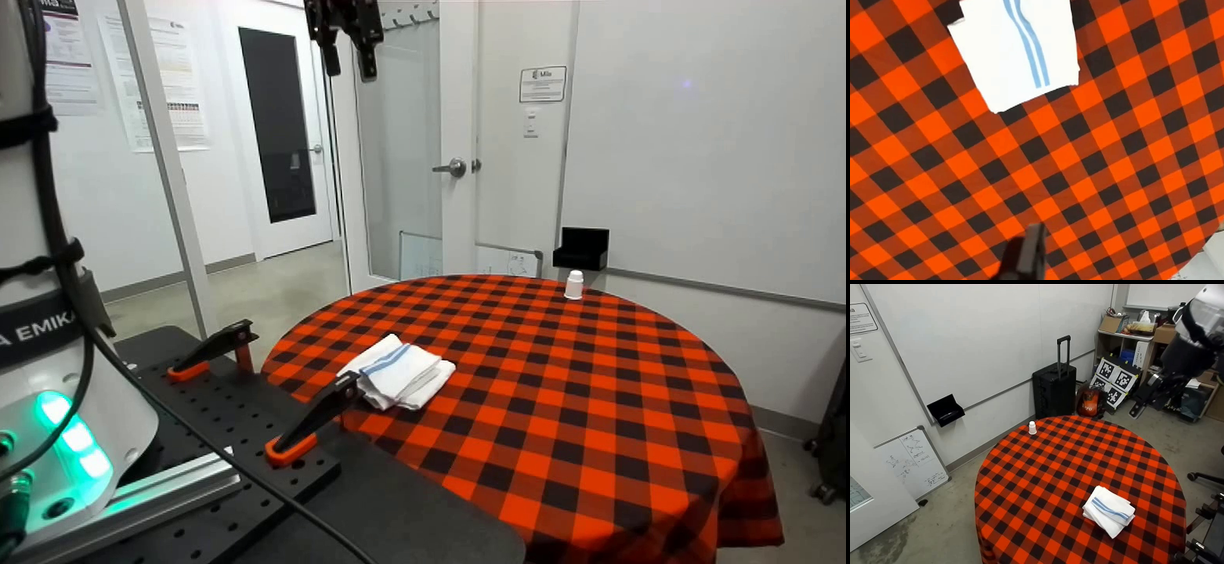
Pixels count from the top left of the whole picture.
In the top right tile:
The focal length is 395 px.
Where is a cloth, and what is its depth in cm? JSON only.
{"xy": [1023, 53], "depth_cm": 55.2}
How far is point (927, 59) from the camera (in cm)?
57.7
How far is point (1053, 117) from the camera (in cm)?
66.1
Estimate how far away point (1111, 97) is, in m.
0.660
